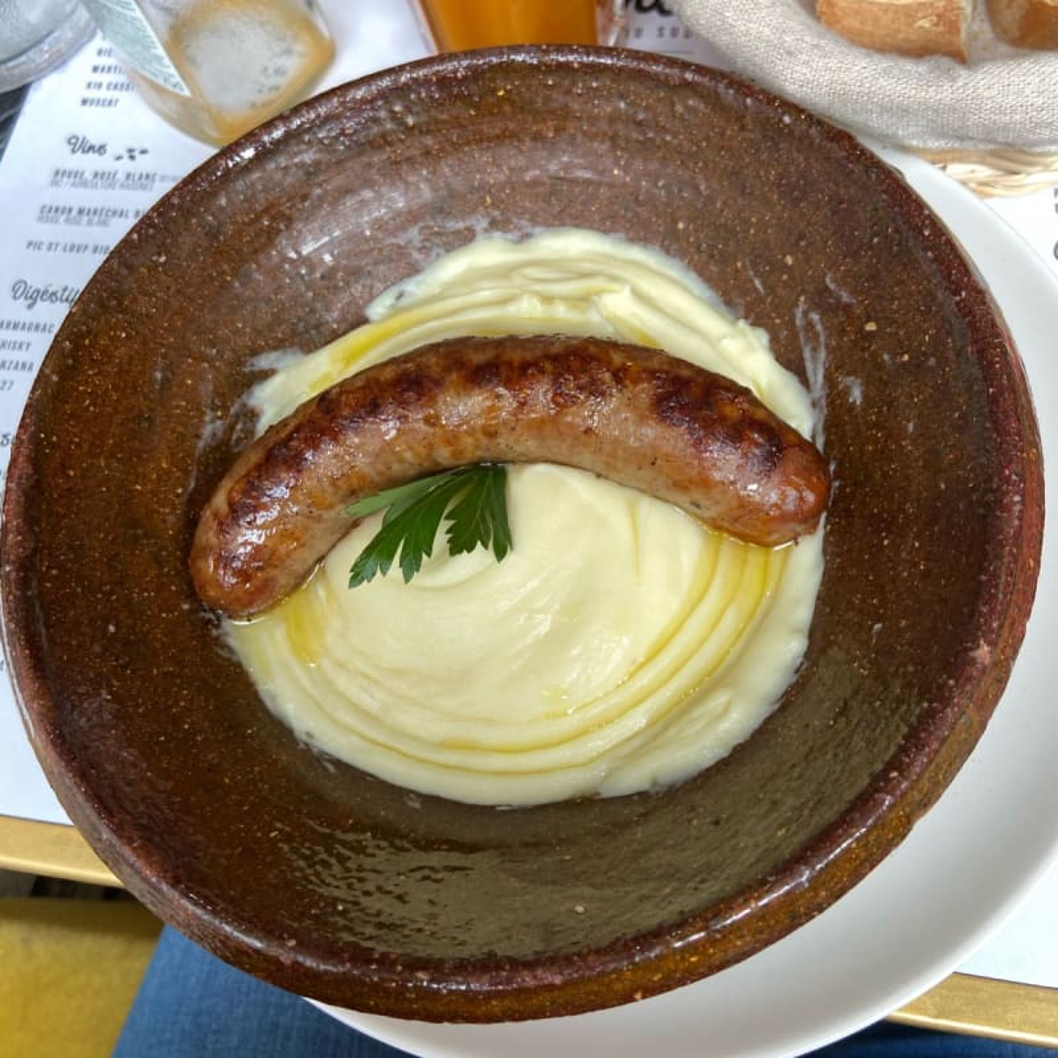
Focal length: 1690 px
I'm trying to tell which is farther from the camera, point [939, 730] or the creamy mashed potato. The creamy mashed potato.
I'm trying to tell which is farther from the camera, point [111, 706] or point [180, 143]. Point [180, 143].
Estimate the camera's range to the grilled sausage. Approximately 40.0 centimetres.
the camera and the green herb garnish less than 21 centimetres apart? No.
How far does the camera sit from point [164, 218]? Approximately 42.0 centimetres.
